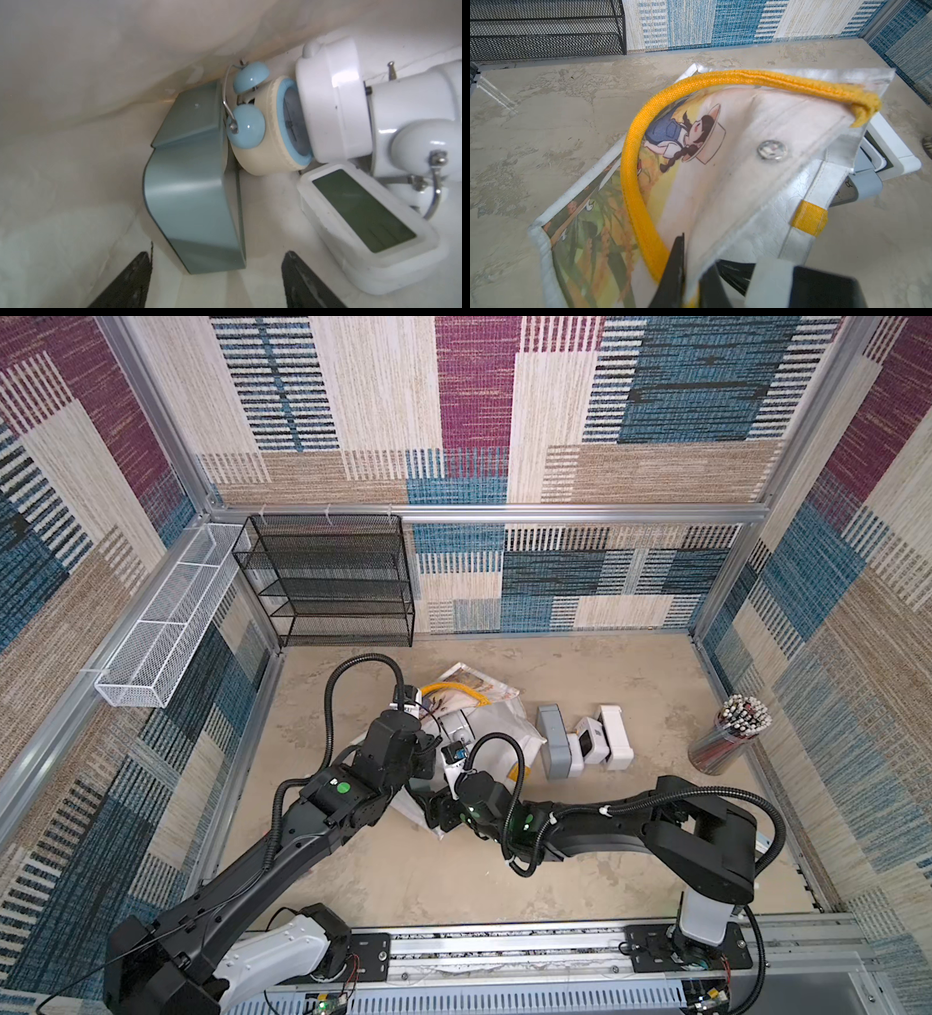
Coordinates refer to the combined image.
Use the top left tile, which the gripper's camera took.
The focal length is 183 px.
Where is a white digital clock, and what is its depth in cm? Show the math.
Pixel: (362, 221)
Opposite edges: (334, 256), (393, 196)
Size in pixels = sqrt((393 - 334)^2 + (256 - 196)^2) = 84 px
Real size ≈ 5.6 cm
Distance = focal length * real size / size in pixels = 183 * 5.6 / 84 = 12.2 cm
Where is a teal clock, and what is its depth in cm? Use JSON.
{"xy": [193, 196], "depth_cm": 9.2}
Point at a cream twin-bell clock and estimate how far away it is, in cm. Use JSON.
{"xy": [266, 146], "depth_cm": 15.1}
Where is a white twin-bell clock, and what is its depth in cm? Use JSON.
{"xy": [399, 118], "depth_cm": 12.6}
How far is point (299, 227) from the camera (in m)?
0.163
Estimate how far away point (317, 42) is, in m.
0.138
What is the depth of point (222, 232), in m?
0.107
